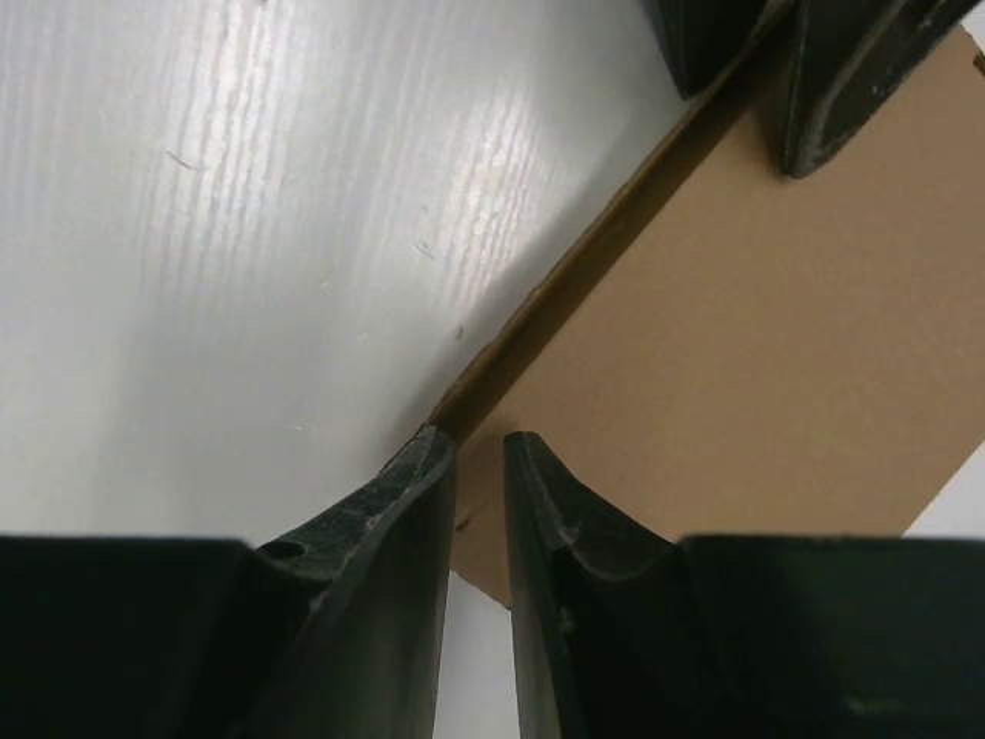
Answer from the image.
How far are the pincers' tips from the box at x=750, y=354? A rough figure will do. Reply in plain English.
About 3 in from the box.

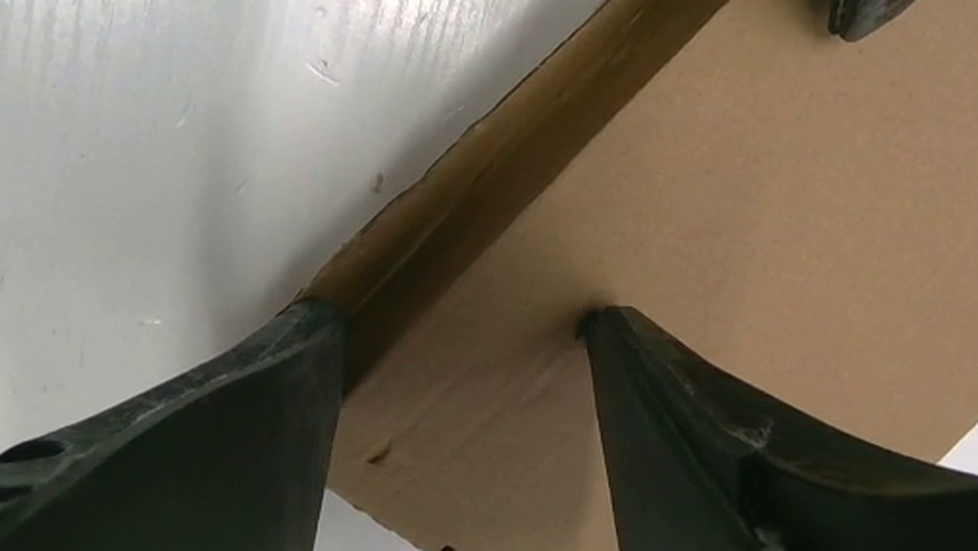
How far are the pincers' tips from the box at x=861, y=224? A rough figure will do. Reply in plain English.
About 3 in from the box.

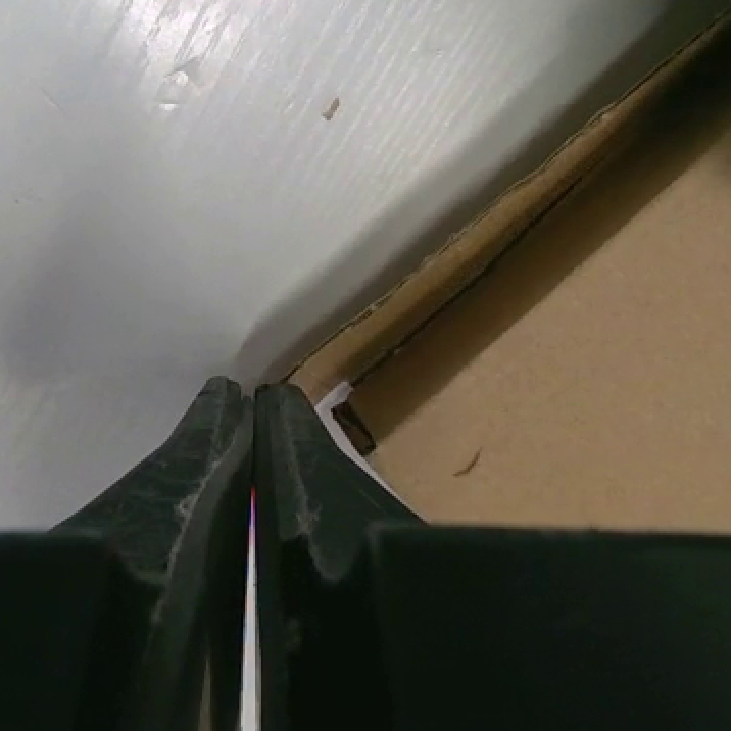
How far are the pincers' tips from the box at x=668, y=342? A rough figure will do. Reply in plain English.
About 3 in from the box.

